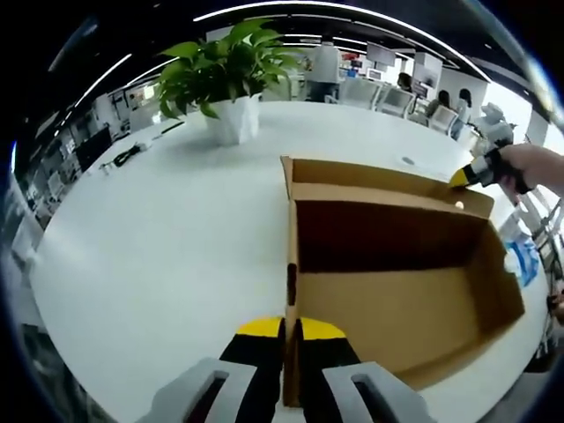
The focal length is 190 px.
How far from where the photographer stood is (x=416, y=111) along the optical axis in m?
2.13

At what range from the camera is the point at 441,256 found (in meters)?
0.20

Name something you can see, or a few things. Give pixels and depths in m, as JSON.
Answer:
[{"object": "white table", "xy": [159, 238], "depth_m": 0.243}, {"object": "potted plant", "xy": [220, 79], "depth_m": 0.275}, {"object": "brown cardboard shoe box", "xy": [397, 291], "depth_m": 0.183}]

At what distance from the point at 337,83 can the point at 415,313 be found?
2675 millimetres

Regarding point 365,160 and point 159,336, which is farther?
point 365,160

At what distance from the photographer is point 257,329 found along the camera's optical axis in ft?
0.29

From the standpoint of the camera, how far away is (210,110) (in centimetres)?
30.9

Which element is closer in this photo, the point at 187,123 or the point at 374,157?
the point at 374,157

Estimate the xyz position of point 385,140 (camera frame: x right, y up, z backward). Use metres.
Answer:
(0.299, 0.290, -0.488)

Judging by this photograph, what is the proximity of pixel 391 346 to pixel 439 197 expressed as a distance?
31.5 centimetres

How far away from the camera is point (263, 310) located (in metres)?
0.19

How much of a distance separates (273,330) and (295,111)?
30.35 inches

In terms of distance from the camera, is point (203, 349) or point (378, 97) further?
point (378, 97)

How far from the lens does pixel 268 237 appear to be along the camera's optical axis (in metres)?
0.25

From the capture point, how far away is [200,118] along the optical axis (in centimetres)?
66.5

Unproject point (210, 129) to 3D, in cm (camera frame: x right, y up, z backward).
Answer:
(-21.5, 27.2, -40.6)

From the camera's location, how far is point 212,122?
38.0 cm

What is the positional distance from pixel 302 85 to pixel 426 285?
3168 millimetres
